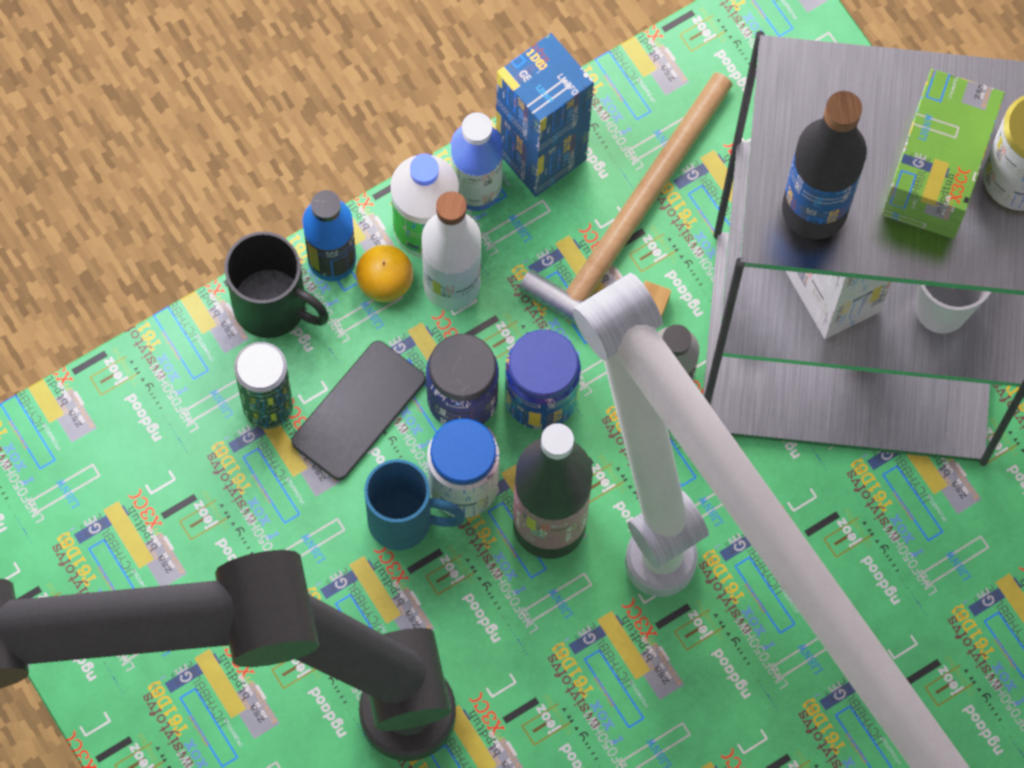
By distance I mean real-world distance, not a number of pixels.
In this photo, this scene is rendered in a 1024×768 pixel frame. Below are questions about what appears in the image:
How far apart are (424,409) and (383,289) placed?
0.435ft

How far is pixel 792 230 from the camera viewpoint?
112.46 inches

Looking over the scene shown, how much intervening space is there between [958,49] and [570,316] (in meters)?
1.217

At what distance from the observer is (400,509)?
3308 millimetres

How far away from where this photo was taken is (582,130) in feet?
10.954

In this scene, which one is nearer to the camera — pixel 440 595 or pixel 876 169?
pixel 876 169

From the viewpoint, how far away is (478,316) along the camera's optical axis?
337.9 centimetres

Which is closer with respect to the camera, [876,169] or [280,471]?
[876,169]

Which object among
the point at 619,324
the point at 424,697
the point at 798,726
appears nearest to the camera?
the point at 619,324

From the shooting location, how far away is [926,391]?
3.348 meters

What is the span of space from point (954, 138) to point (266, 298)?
0.870 m

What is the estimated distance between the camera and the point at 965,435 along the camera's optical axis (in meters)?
3.334

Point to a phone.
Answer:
(358, 410)

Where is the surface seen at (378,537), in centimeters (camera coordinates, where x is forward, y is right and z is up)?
(327.8, -13.7, -15.7)

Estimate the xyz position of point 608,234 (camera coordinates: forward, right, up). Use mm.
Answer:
(3384, 102, 158)

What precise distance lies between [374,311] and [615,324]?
0.593 m

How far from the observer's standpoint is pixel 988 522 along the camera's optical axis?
3317mm

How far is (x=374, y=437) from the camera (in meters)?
3.328
